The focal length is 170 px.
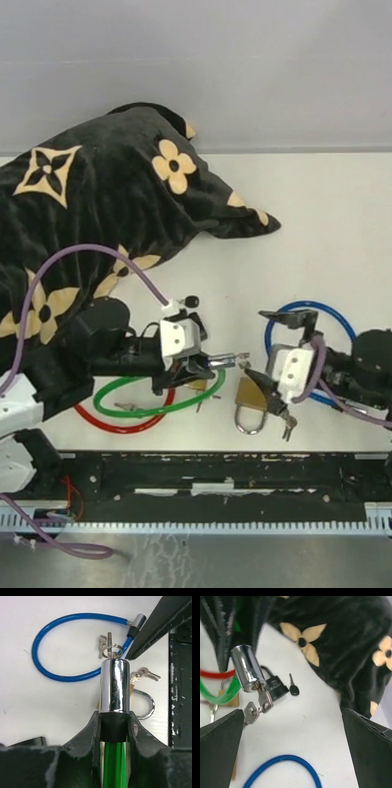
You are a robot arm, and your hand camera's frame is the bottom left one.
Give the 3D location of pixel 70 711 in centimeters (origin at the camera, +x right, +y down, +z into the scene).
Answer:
(-4.7, 3.7, 33.2)

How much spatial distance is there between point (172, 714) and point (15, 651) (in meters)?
0.356

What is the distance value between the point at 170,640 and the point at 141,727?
328 mm

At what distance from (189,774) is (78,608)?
46.2 centimetres

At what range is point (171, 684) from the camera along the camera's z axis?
325mm

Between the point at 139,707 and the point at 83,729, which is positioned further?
the point at 139,707

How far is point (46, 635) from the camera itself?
0.411m

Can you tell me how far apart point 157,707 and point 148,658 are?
108mm

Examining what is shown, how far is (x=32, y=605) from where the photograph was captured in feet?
1.492

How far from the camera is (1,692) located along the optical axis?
36.8 cm

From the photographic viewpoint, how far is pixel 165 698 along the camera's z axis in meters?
0.316

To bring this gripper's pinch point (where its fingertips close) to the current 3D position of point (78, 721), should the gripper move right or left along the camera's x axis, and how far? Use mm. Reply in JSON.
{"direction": "left", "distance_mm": 49}

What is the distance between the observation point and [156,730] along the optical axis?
29.6cm

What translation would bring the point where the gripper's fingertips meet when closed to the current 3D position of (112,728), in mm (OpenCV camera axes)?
(-8, 2, -48)

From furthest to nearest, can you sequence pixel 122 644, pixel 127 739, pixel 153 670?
pixel 122 644 → pixel 153 670 → pixel 127 739

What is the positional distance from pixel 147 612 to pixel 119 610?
6.7 cm

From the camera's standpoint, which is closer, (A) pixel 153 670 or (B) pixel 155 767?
(B) pixel 155 767

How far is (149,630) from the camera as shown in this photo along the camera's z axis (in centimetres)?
13.5

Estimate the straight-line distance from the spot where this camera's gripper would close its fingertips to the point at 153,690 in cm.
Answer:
20.2

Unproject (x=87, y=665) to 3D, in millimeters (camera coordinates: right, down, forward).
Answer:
(-16, -55, 366)

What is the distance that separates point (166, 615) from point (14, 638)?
0.384 m

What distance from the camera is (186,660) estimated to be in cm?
33.9

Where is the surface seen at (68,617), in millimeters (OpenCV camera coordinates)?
(-63, -175, 414)

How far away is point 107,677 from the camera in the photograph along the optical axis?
0.396ft

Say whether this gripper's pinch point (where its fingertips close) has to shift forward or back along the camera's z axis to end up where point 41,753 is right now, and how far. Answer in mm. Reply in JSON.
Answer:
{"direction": "back", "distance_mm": 113}

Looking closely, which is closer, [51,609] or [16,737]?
[16,737]

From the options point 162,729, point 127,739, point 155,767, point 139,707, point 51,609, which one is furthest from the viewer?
point 51,609
